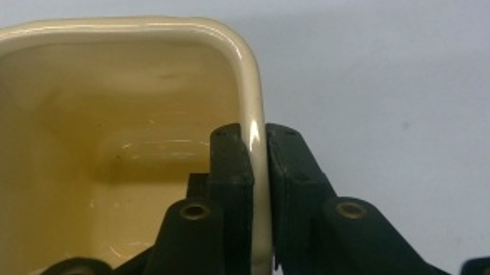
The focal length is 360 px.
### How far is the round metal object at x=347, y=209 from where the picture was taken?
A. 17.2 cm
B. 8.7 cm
B

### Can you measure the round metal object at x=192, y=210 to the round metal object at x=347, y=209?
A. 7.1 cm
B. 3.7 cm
B

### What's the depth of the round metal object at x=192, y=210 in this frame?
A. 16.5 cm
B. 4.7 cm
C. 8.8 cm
C

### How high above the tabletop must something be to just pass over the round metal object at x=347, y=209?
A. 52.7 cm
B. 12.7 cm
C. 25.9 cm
B

